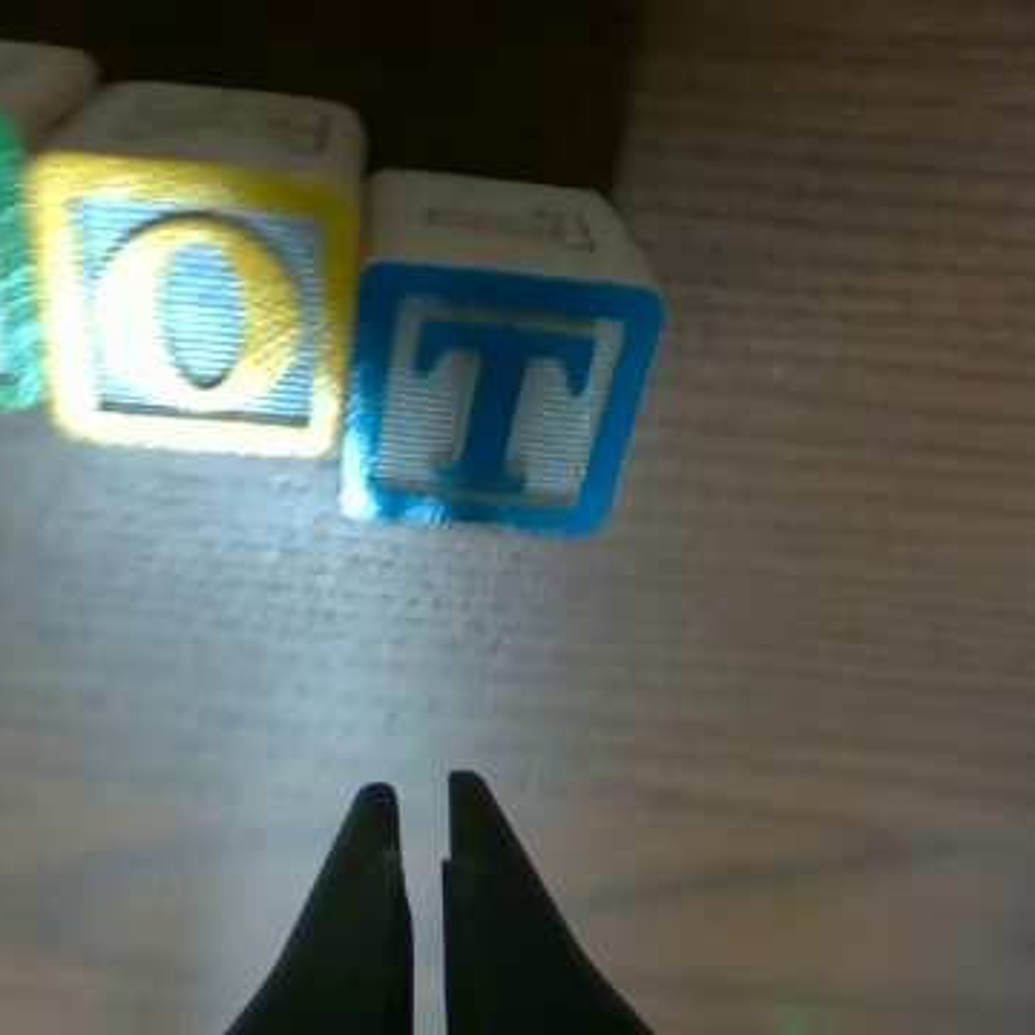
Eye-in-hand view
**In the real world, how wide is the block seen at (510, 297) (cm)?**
2.9

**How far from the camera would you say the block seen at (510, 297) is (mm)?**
87

